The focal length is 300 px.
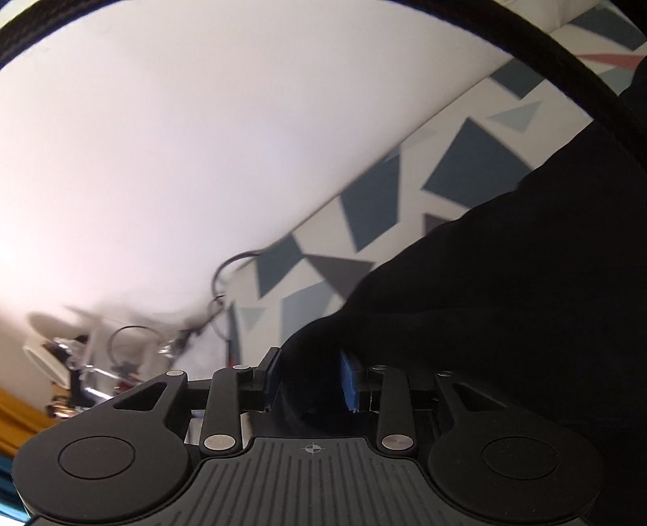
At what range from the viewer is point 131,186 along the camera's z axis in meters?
0.367

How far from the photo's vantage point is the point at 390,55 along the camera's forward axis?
253mm

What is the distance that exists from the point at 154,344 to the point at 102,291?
0.686ft

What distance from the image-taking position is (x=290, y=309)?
384mm

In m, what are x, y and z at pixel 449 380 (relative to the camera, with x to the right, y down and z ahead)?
(0.041, 0.031, 0.080)

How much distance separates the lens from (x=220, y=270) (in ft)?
1.675

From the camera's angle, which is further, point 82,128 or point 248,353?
point 248,353

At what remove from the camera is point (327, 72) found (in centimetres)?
27.3

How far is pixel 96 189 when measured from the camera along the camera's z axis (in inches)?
14.01

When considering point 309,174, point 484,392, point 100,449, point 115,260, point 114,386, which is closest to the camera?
point 100,449

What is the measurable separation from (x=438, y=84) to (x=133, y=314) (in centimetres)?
72.8

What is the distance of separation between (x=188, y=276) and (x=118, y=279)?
0.165 metres

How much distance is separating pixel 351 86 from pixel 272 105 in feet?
0.302

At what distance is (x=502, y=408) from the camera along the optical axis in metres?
0.062

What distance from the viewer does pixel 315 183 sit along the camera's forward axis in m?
0.387

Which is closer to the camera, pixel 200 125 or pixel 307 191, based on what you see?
pixel 200 125

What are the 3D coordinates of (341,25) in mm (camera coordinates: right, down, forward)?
(31, -259, 228)

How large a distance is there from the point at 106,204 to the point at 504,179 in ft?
1.696

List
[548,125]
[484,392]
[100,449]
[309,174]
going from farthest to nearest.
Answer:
[309,174], [548,125], [484,392], [100,449]

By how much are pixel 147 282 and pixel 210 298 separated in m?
0.132

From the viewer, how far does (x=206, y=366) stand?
0.527 m

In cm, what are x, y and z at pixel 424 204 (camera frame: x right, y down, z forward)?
(11.0, -7.0, 27.3)
